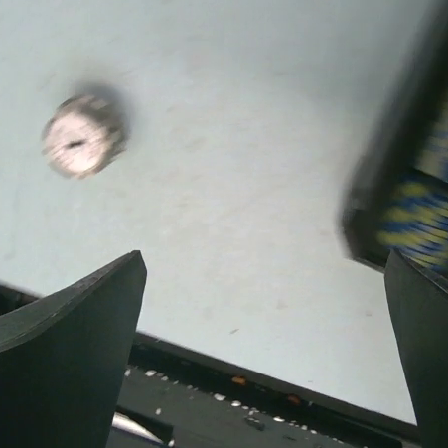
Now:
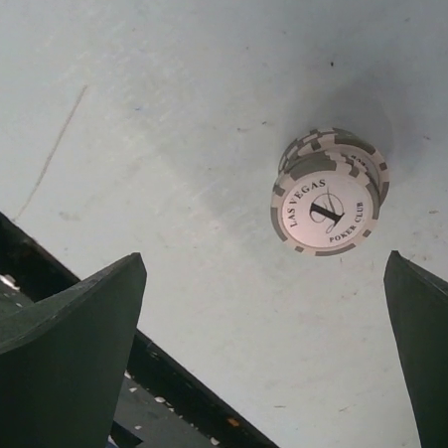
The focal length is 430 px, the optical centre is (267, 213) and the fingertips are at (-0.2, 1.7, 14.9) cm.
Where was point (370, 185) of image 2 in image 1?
[81, 111]
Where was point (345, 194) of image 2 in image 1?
[76, 124]
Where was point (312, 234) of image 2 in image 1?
[81, 162]
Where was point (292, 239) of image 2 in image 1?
[75, 173]
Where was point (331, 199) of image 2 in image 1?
[74, 133]
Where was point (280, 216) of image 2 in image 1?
[59, 162]
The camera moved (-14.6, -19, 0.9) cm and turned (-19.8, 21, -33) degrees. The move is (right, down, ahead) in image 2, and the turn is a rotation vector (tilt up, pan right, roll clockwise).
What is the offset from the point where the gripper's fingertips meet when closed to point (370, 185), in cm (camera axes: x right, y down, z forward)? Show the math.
Match in image 1: (81, 111)
Lens distortion: small
With the camera's turn undone = (81, 111) rotated by (19.8, -21, 33) degrees = (-24, -320)
Disparity in y = -320 − 185 = -505 px
Pixels from centre = -320 − 213 = -533 px
Depth = (focal length × move down − pixels from centre × move ahead) / disparity = (430 × (-19) − (-533) × 0.9) / (-505) = (-8170 − (-479.7)) / (-505) = -7690.3 / (-505) = 15.2 cm
Right of the camera = (x − centre x) × depth / focal length = (370 − 267) × 15.2 / 430 = 3.6 cm
Down from the camera = (y − centre y) × depth / focal length = (185 − 213) × 15.2 / 430 = -1.0 cm
Offset = (right, down, depth) − fingertips = (3.6, -1.0, 15.2) − (-0.2, 1.7, 14.9) = (3.8, -2.7, 0.3) cm
Is that point where the fingertips would close? no
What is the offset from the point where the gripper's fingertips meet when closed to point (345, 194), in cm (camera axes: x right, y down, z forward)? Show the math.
Match in image 1: (76, 124)
Lens distortion: small
With the camera's turn undone = (76, 124) rotated by (19.8, -21, 33) degrees = (-41, -307)
Disparity in y = -307 − 194 = -501 px
Pixels from centre = -307 − 213 = -520 px
Depth = (focal length × move down − pixels from centre × move ahead) / disparity = (430 × (-19) − (-520) × 0.9) / (-501) = (-8170 − (-468)) / (-501) = -7702 / (-501) = 15.4 cm
Right of the camera = (x − centre x) × depth / focal length = (345 − 267) × 15.4 / 430 = 2.8 cm
Down from the camera = (y − centre y) × depth / focal length = (194 − 213) × 15.4 / 430 = -0.7 cm
Offset = (right, down, depth) − fingertips = (2.8, -0.7, 15.4) − (-0.2, 1.7, 14.9) = (3.0, -2.4, 0.5) cm
Is that point where the fingertips would close? no
